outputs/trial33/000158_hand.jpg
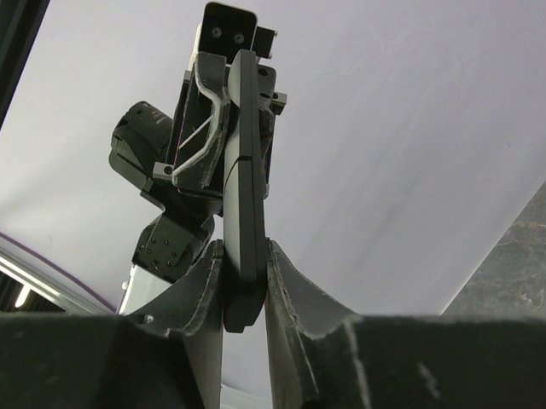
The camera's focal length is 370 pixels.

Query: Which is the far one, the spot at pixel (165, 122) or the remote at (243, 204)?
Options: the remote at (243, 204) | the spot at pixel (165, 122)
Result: the spot at pixel (165, 122)
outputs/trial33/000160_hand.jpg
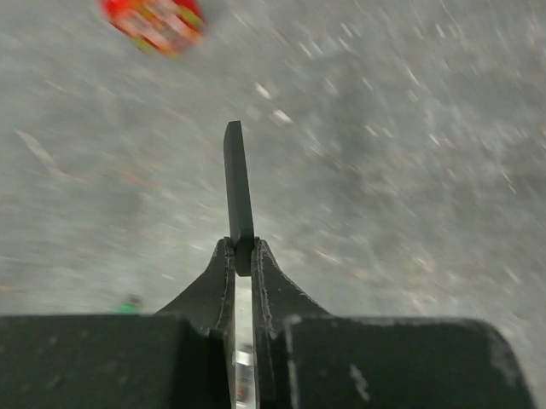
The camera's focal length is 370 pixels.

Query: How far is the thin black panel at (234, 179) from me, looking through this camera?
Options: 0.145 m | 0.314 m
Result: 0.145 m
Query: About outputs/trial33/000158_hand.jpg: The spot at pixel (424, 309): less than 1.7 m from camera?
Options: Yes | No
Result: Yes
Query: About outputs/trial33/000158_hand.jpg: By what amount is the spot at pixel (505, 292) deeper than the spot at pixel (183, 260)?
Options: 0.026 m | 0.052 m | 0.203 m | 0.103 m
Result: 0.203 m
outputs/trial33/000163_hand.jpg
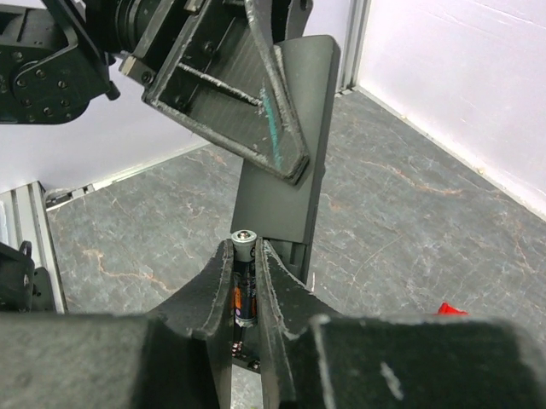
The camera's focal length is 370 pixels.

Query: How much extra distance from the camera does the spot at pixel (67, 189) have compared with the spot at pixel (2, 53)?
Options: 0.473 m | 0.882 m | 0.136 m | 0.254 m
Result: 0.473 m
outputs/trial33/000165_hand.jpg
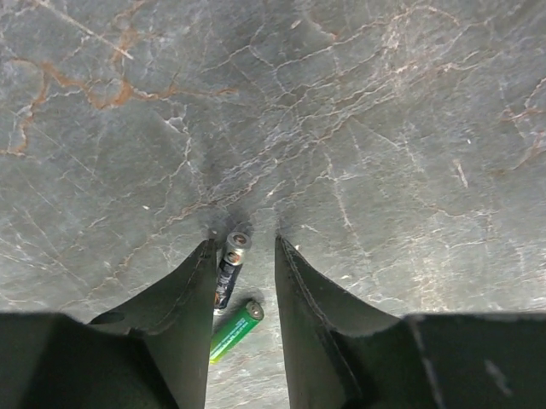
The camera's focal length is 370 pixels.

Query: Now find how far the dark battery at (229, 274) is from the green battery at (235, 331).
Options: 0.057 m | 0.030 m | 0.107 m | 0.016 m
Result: 0.030 m
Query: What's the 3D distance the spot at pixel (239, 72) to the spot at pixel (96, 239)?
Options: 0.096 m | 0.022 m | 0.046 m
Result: 0.096 m
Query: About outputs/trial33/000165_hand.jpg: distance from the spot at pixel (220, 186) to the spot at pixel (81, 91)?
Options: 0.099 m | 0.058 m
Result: 0.058 m
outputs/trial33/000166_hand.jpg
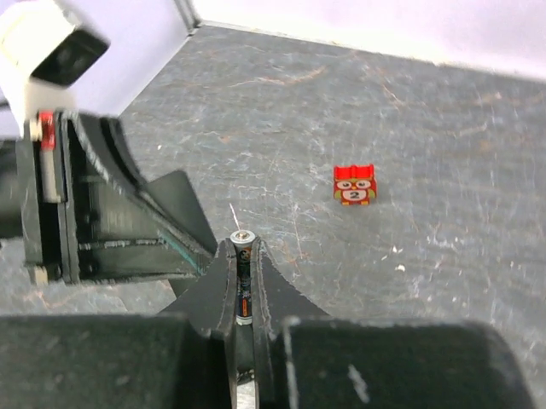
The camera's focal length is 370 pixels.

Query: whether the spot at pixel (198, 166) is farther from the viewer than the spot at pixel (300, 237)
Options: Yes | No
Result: Yes
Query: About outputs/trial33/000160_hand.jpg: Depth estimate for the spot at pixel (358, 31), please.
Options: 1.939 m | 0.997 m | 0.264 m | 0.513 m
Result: 0.264 m
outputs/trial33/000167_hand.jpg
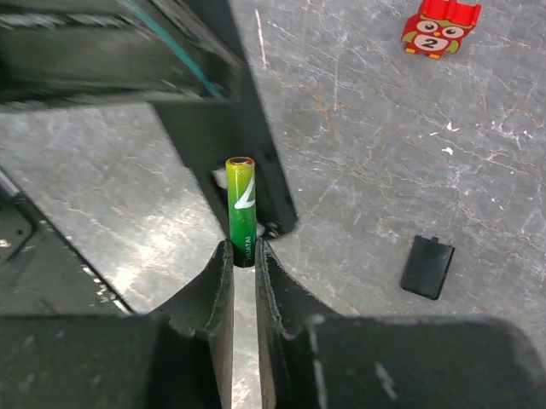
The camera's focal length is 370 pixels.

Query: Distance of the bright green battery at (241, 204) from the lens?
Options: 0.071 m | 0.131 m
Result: 0.131 m
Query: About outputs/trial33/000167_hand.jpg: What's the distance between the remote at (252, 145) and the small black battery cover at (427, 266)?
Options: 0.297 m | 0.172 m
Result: 0.297 m
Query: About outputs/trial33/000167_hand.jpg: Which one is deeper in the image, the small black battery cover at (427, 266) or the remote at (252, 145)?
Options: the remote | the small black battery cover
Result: the small black battery cover
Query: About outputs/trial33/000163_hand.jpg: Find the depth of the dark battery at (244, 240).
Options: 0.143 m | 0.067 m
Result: 0.143 m
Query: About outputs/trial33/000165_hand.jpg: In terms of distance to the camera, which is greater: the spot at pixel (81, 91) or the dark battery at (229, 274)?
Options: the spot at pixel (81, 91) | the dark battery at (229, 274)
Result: the dark battery at (229, 274)
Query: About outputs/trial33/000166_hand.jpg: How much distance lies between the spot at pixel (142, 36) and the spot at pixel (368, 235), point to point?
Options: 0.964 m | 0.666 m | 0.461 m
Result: 0.666 m
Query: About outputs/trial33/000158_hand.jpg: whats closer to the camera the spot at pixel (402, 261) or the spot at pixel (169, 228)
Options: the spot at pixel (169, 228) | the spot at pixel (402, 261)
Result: the spot at pixel (169, 228)
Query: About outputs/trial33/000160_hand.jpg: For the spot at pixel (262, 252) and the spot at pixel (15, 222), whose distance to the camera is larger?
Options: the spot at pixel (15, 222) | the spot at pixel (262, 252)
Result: the spot at pixel (15, 222)
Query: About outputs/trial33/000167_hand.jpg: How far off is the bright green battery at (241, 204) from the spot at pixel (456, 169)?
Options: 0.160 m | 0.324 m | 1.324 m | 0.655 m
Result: 0.324 m
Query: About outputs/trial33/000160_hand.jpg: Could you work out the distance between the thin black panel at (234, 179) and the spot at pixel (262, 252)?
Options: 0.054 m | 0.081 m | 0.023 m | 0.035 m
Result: 0.035 m
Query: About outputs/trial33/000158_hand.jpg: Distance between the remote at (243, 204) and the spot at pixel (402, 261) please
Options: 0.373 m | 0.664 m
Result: 0.664 m
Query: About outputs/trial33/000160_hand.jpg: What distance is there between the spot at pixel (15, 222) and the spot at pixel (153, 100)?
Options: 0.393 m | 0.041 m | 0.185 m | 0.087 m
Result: 0.185 m
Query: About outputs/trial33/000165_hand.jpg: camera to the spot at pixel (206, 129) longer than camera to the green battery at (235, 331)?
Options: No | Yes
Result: No
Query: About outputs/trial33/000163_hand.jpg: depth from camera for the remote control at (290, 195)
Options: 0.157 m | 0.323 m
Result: 0.157 m
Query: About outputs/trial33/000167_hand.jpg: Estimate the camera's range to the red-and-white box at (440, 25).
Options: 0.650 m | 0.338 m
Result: 0.338 m
